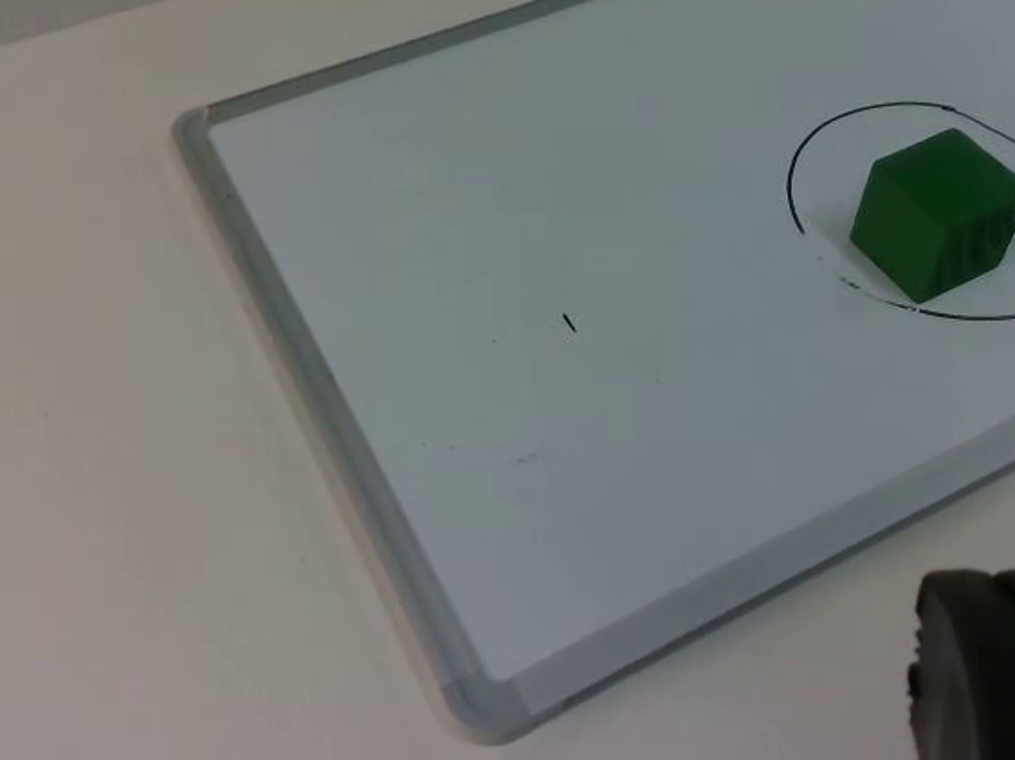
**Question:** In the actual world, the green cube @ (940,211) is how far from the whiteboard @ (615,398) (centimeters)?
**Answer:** About 16.0 cm.

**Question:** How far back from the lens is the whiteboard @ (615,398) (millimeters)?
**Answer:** 479 mm from the camera.

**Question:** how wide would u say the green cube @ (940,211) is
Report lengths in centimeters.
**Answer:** Looks like 7.5 cm.

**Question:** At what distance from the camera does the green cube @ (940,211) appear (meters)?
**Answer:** Estimated at 0.476 m.

